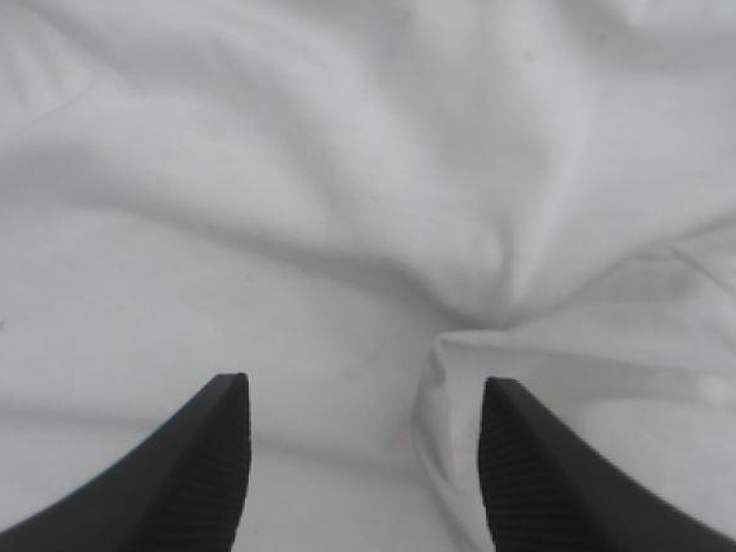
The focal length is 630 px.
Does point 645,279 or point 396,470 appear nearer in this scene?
point 645,279

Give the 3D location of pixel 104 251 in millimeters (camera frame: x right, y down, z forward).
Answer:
(-89, -8, 212)

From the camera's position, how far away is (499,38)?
0.150m

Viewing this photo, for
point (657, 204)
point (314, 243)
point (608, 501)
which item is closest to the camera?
point (608, 501)

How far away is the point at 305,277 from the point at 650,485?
0.363 ft

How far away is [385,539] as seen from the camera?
208 mm

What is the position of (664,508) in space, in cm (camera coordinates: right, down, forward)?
(3.6, 2.8, 7.9)

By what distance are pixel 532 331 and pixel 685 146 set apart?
0.059 metres

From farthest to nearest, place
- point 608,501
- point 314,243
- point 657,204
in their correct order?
point 314,243, point 657,204, point 608,501

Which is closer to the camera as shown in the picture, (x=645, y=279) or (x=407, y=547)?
(x=645, y=279)

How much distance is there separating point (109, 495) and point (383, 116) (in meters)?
0.118

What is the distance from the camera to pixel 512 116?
0.155m

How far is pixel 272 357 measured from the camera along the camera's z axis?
0.661 feet

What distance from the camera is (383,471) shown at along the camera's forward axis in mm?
201

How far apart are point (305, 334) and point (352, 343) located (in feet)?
0.051

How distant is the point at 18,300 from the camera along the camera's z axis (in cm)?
22.8

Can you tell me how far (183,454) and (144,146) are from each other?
0.131 metres

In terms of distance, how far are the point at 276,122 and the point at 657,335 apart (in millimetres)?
117

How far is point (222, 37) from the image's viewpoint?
175mm

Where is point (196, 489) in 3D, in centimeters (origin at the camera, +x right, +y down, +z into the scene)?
(-2.4, 3.0, 8.9)

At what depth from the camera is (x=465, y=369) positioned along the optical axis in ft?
0.592

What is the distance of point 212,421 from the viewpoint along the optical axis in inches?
3.84
